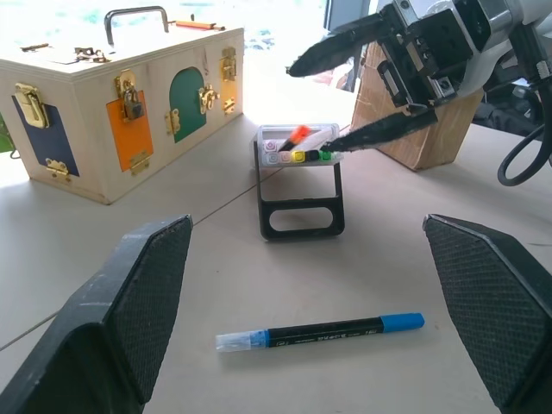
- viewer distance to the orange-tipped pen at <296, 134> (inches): 10.7
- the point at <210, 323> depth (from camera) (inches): 8.6
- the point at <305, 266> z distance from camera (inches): 10.7
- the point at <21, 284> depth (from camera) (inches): 9.1
